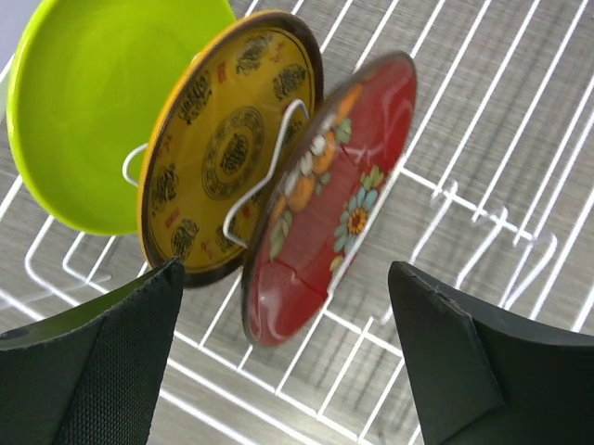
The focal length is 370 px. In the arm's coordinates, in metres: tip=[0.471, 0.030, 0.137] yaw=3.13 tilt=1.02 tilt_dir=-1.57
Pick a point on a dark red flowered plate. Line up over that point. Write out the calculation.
Dark red flowered plate: at (364, 102)
Going straight down, the gripper lands at: (292, 272)
Gap right in the image ~ 0.032 m
Gap up in the image ~ 0.072 m
Image right, in the arm's axes = (cos(yaw), sin(yaw)) = (cos(3.13), sin(3.13)) = (-1.000, 0.012)
Image up, in the arm's axes = (-sin(yaw), cos(yaw)) = (-0.012, -1.000)
Move = gap right * image right + gap up * image up = 0.032 * (-1.000, 0.012) + 0.072 * (-0.012, -1.000) = (-0.033, -0.072) m
Target = tip + move = (0.471, 0.030) + (-0.033, -0.072) = (0.438, -0.042) m
Length of the move = sqrt((-0.033)**2 + (-0.072)**2) = 0.079 m
Lined up already (within 0.02 m)? 0.079 >= 0.02, so no
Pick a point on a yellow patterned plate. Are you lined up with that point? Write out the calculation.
Yellow patterned plate: at (211, 146)
Going straight down, the gripper lands at: (292, 272)
Gap right in the image ~ -0.039 m
Gap up in the image ~ 0.060 m
Image right, in the arm's axes = (cos(yaw), sin(yaw)) = (cos(3.13), sin(3.13)) = (-1.000, 0.012)
Image up, in the arm's axes = (-sin(yaw), cos(yaw)) = (-0.012, -1.000)
Move = gap right * image right + gap up * image up = -0.039 * (-1.000, 0.012) + 0.060 * (-0.012, -1.000) = (0.038, -0.060) m
Target = tip + move = (0.471, 0.030) + (0.038, -0.060) = (0.509, -0.030) m
Length of the move = sqrt(0.038**2 + (-0.060)**2) = 0.071 m
Lined up (within 0.02 m)? 0.071 >= 0.02, so no
